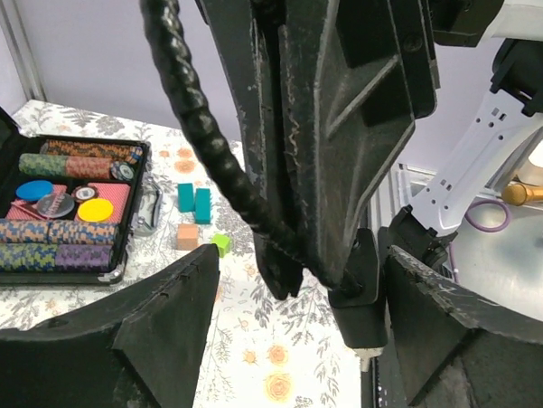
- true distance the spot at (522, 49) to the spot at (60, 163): 67.9 cm
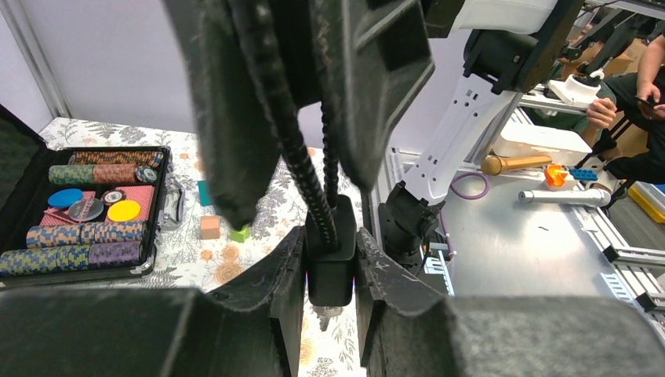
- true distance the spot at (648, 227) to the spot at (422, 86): 269.8 cm
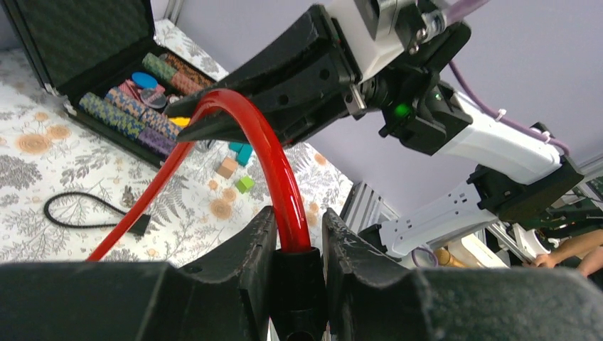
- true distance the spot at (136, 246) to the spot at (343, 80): 44.5 cm
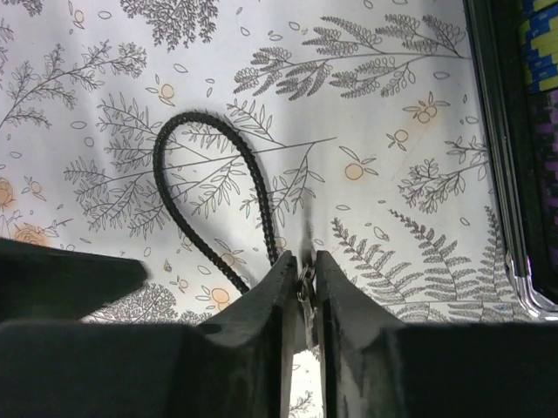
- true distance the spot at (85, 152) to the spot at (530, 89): 22.9 cm
